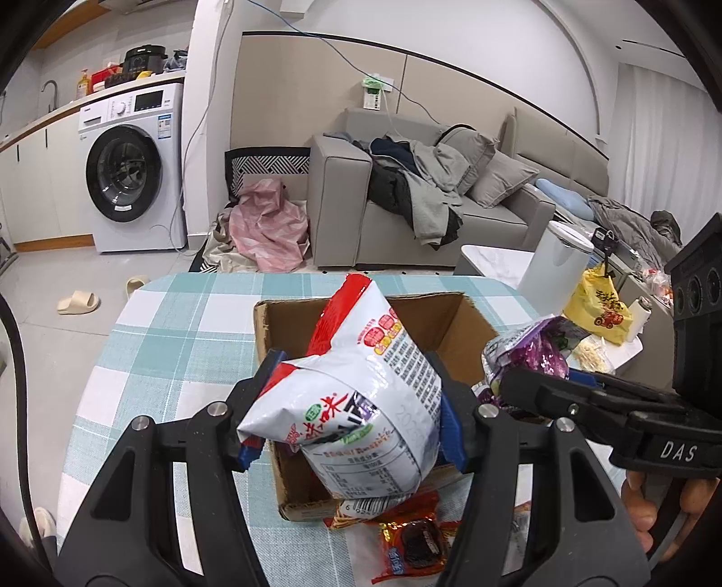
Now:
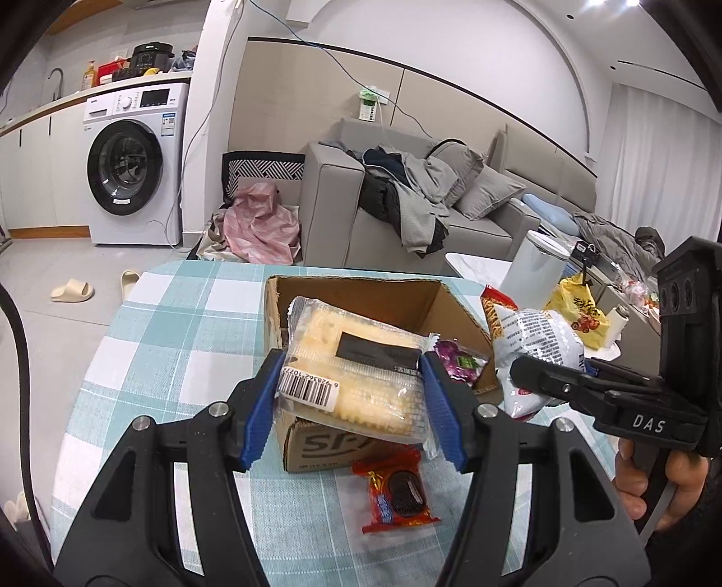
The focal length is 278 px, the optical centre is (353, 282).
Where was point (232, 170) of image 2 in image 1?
[235, 168]
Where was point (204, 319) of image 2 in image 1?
[197, 343]
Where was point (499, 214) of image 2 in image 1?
[513, 201]
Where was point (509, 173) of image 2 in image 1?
[521, 157]
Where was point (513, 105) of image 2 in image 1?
[521, 88]
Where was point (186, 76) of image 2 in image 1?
[179, 76]
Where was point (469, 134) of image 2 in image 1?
[478, 119]
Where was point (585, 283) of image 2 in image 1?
[608, 275]
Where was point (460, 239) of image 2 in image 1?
[474, 229]
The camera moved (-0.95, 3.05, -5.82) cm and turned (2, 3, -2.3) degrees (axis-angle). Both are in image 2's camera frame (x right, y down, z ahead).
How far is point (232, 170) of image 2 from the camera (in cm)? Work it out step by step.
Match in image 1: (235, 168)
Lens distortion: too large to triangulate
Depth by eye ≈ 169.6 cm
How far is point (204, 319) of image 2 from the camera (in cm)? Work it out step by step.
Match in image 1: (197, 343)
Lens distortion: too large to triangulate
Depth by eye ≈ 37.9 cm
